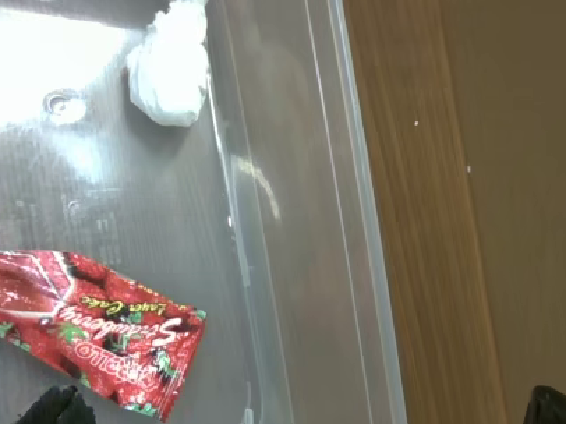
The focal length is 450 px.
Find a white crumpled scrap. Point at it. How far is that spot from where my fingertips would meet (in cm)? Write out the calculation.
Where the fingertips would meet: pixel (304, 411), depth ≈ 9.5 cm
White crumpled scrap: pixel (170, 69), depth ≈ 22.6 cm
Ahead = object depth − fingertip depth = 22.6 − 9.5 = 13.1 cm
Right of the fingertips ≈ -6.8 cm
Down from the fingertips ≈ -12.5 cm
Distance = √(ahead² + right² + down²) = √(13.1² + (-6.8)² + (-12.5)²) = 19.3 cm
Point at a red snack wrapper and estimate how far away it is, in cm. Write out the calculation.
Position in the image: (29, 313)
Opposite edges: (8, 339), (50, 250)
Size in pixels = √((50 − 8)² + (339 − 250)²) = 98 px
Actual size ≈ 4.1 cm
Distance = focal length × actual size ÷ size in pixels = 450 × 4.1 ÷ 98 = 18.8 cm
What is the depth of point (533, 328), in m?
0.381
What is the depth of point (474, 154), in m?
0.391
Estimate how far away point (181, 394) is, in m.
0.241
